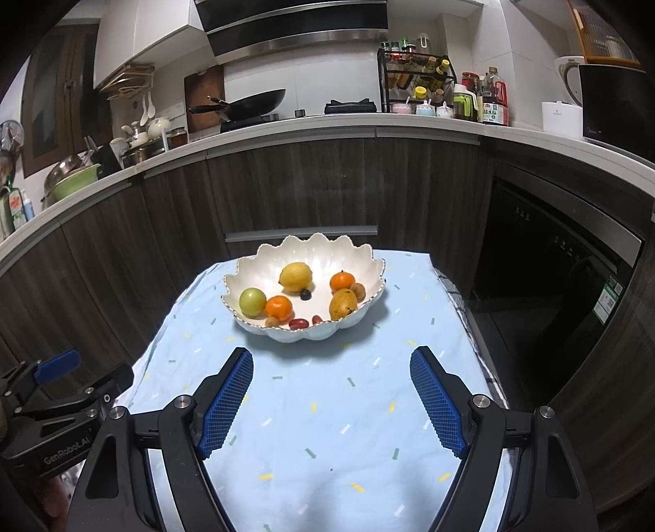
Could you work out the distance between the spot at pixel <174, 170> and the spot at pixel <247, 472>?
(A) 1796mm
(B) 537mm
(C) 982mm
(C) 982mm
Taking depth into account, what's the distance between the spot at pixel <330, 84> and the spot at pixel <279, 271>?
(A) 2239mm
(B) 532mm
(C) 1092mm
(C) 1092mm
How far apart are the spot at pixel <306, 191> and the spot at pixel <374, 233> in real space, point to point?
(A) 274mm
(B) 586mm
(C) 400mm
(A) 274mm
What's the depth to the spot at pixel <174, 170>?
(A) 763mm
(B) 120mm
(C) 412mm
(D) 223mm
(A) 763mm
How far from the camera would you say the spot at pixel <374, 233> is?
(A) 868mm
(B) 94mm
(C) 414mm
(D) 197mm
(A) 868mm
